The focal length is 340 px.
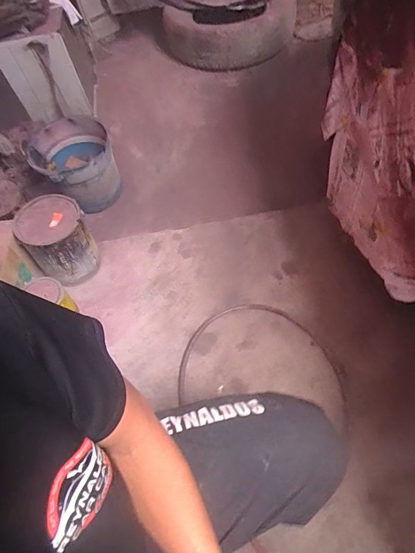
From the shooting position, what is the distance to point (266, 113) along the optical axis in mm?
1470

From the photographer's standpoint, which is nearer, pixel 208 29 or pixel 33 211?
pixel 33 211

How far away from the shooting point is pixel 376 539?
2.285ft

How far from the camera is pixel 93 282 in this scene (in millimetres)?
937

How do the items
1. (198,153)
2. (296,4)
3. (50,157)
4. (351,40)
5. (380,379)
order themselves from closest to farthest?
1. (351,40)
2. (380,379)
3. (50,157)
4. (198,153)
5. (296,4)

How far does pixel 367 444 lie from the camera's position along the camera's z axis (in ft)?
2.62

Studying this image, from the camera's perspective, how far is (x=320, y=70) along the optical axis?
1.37m

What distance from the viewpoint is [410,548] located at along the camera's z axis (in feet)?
2.24

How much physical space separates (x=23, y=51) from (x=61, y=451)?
1180 mm

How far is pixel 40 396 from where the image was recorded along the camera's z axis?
225mm

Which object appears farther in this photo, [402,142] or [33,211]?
[33,211]

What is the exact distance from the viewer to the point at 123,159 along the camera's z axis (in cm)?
131.2

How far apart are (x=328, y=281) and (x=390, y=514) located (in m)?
0.56

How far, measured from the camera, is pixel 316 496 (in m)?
0.48

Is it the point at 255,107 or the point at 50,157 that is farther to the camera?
the point at 255,107

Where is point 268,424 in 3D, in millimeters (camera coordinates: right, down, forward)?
(87, 213, 491)

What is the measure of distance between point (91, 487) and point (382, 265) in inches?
33.38

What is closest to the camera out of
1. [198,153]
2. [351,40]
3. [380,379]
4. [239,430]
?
[239,430]

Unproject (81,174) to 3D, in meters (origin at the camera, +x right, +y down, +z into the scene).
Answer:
(-0.363, -0.294, 0.980)

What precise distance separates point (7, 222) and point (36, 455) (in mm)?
723

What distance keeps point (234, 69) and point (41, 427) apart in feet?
5.13

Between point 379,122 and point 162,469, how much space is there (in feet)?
2.56

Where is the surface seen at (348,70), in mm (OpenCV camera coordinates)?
(332, -485, 803)
